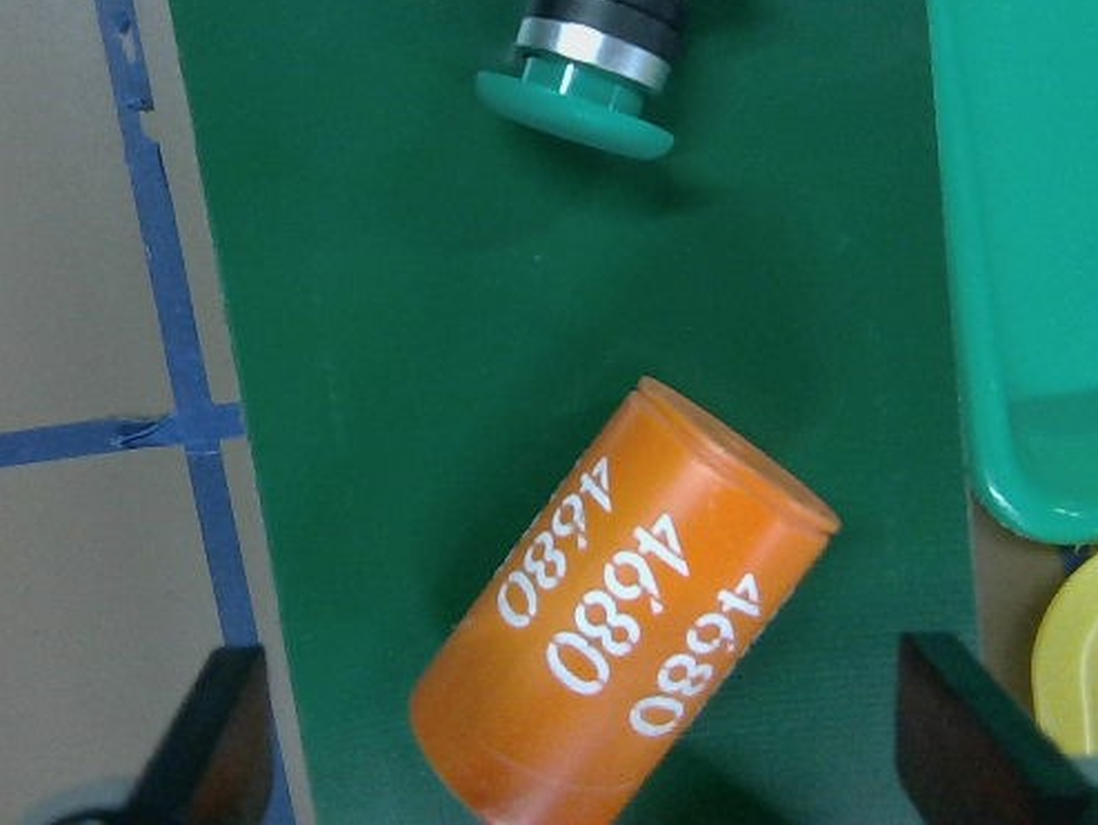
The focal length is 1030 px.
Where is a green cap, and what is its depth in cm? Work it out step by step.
Location: (581, 103)
Endpoints: (485, 71), (670, 133)
Size in pixels = √((670 − 485)² + (133 − 71)²) = 195 px
Physical size ≈ 3.7 cm
Distance from the camera = focal length × physical size / size in pixels = 1030 × 3.7 / 195 = 19.5 cm
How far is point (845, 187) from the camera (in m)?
0.21
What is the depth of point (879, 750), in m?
0.22
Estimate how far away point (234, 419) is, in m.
0.29
